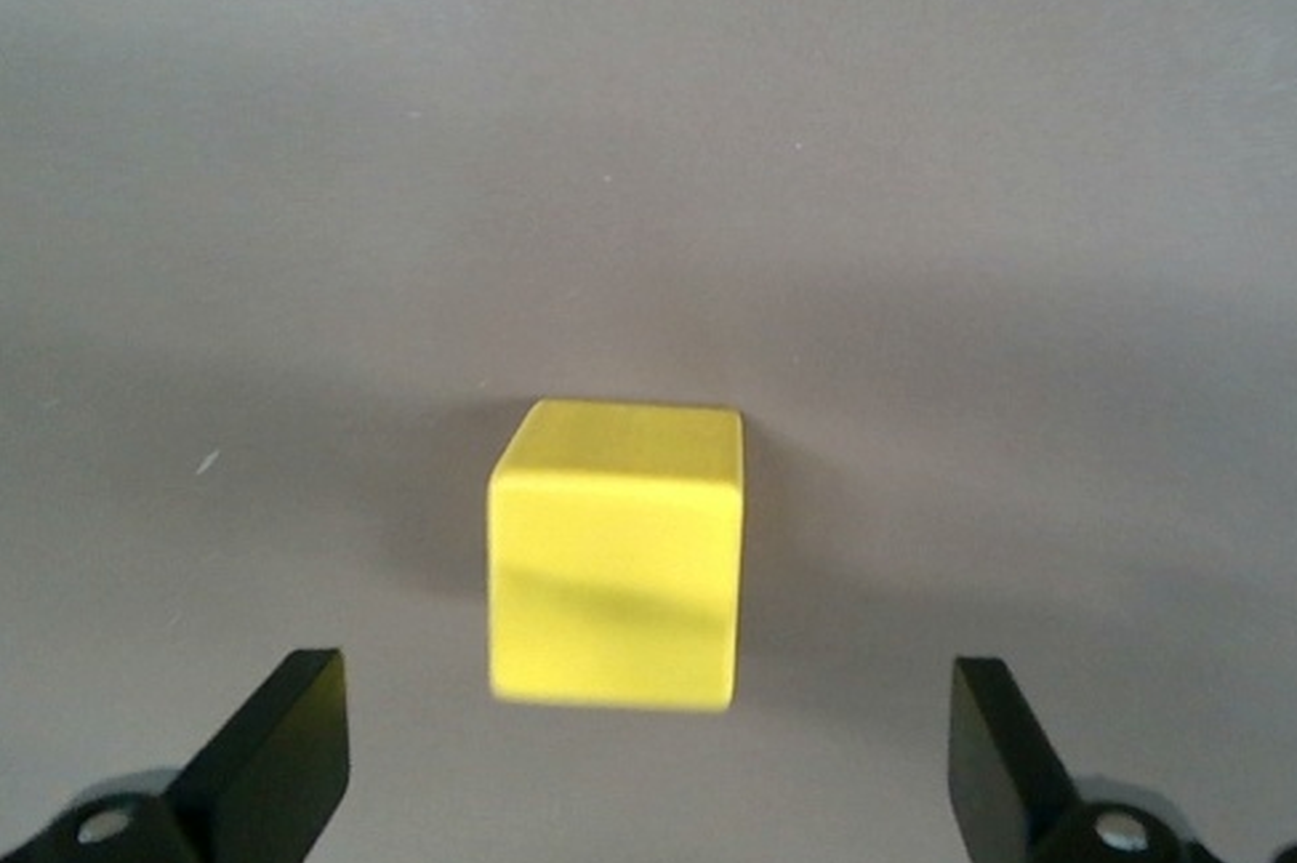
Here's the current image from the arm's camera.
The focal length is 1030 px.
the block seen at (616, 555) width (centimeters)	4.9
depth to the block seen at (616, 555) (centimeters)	19.9
